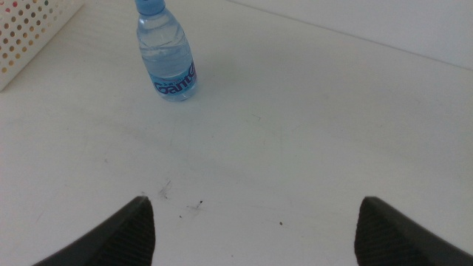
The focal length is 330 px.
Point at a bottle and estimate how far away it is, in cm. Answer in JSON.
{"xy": [165, 48], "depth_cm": 41.4}
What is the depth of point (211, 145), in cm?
46.4
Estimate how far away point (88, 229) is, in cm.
40.4
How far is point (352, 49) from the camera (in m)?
0.563
